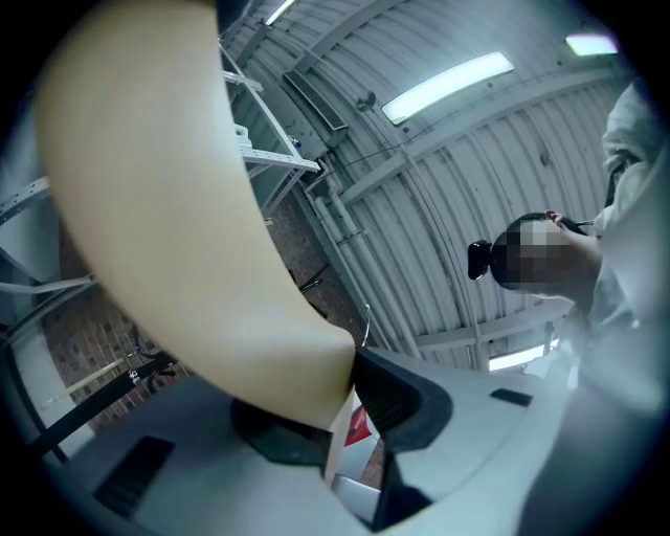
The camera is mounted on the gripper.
The estimated depth of the spot at [463, 208] from the camera is 115 centimetres.
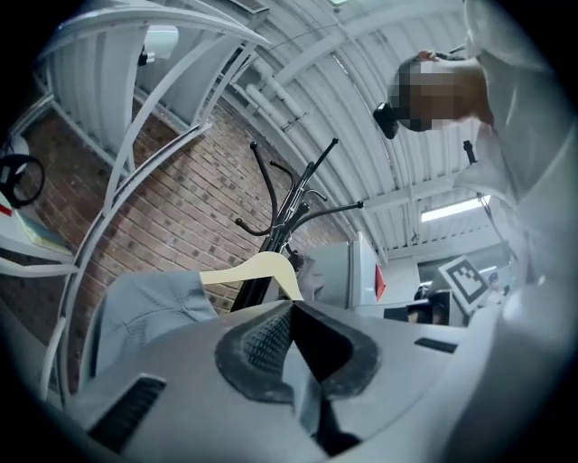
The estimated depth of the spot at [405, 250] from the camera is 254 centimetres.
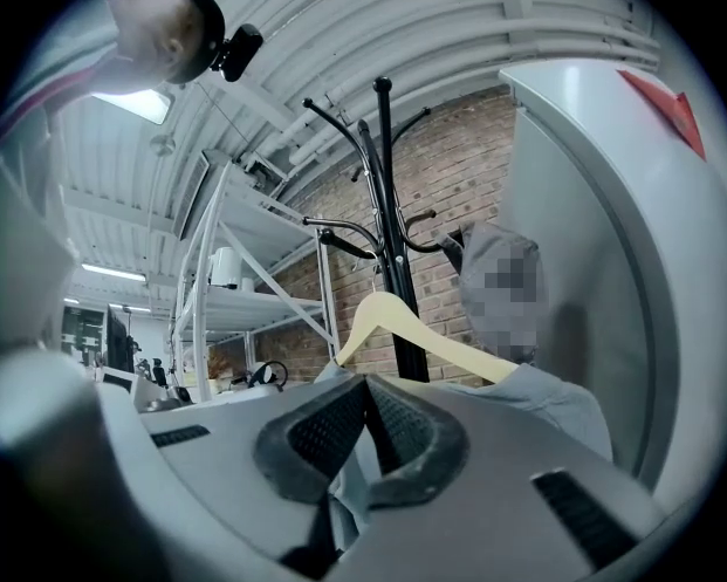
The estimated depth of the spot at [477, 267] from the camera is 19 centimetres.
